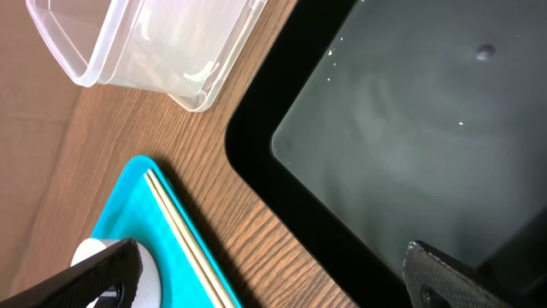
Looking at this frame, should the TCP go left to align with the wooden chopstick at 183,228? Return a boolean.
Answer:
True
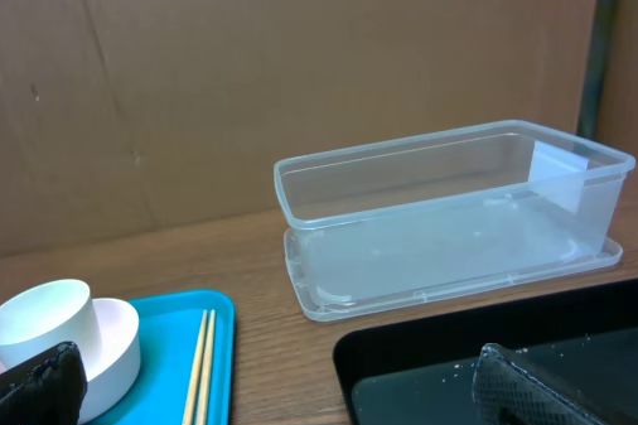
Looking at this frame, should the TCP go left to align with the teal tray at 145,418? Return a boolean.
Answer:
True
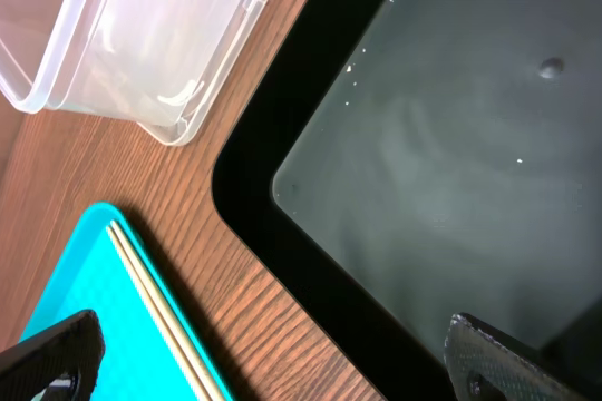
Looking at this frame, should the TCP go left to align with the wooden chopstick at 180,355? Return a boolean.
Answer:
True
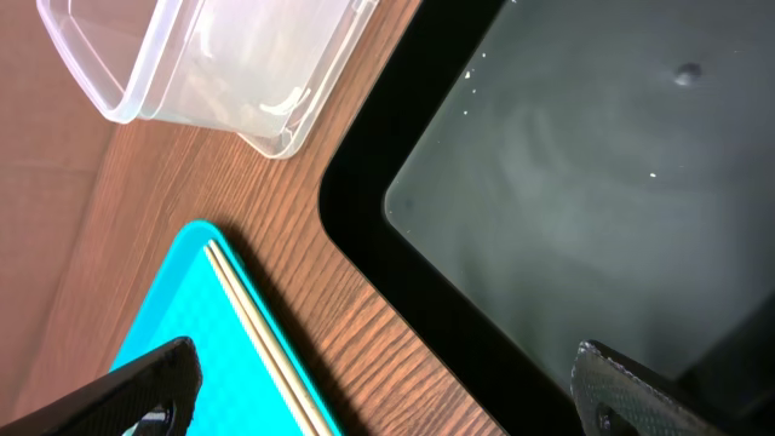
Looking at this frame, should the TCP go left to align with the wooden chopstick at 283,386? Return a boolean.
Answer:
True
